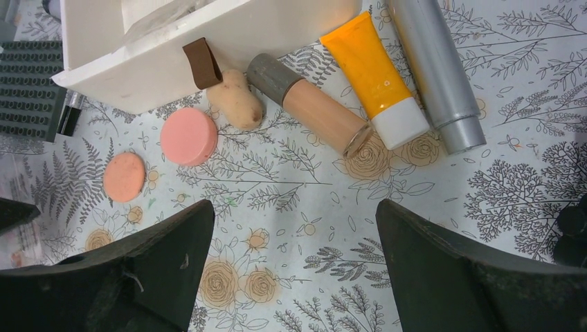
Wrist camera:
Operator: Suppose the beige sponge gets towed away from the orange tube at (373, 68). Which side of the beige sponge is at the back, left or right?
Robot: Right.
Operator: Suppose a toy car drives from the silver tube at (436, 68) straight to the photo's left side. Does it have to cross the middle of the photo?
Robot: Yes.
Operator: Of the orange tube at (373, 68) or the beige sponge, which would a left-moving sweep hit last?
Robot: The beige sponge.
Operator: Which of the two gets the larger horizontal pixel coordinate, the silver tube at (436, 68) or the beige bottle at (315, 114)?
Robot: The silver tube.
